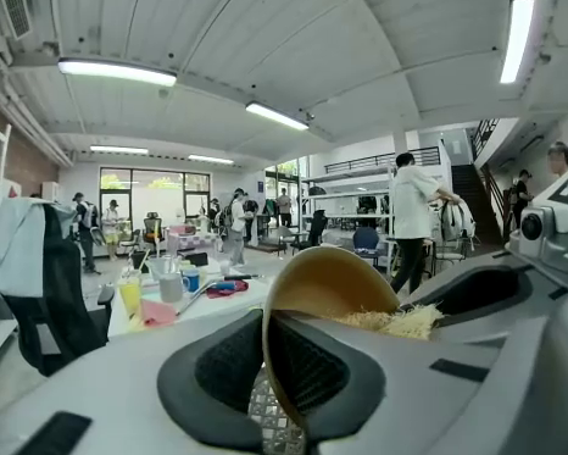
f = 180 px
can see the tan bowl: Yes.
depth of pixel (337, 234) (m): 3.7
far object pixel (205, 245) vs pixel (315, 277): pixel (205, 245)
